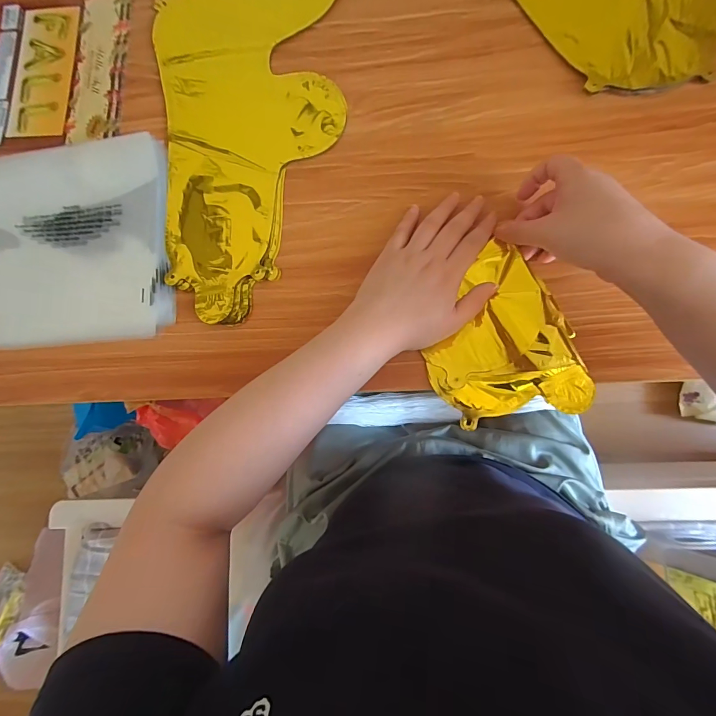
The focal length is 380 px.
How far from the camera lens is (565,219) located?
0.968ft

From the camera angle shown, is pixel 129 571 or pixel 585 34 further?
pixel 585 34

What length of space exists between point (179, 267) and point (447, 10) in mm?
394

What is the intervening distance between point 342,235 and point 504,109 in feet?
0.675

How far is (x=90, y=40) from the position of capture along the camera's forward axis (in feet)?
1.340

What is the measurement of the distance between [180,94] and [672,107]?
498 millimetres

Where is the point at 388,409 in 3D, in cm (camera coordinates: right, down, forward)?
(4.7, 8.1, 61.6)

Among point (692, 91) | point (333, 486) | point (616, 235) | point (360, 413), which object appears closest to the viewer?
point (616, 235)

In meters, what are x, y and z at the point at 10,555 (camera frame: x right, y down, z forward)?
(-1.323, 0.745, 1.415)

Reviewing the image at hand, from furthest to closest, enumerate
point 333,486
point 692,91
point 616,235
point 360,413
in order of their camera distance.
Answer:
point 360,413 > point 333,486 > point 692,91 > point 616,235

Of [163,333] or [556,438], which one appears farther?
[556,438]

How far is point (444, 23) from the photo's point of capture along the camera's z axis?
0.389 metres

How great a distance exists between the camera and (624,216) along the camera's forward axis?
0.878ft

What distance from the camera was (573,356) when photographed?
0.349 metres

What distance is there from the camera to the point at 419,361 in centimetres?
36.5

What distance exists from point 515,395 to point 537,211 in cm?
17.1

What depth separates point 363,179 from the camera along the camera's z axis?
15.08 inches

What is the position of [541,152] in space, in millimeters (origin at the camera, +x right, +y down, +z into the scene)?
(177, -201, 368)

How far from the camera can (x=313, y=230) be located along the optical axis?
0.381 meters

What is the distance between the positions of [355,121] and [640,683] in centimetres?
45.9

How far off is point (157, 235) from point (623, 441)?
1304mm

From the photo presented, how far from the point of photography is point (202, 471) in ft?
0.983

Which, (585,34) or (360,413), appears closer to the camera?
(585,34)
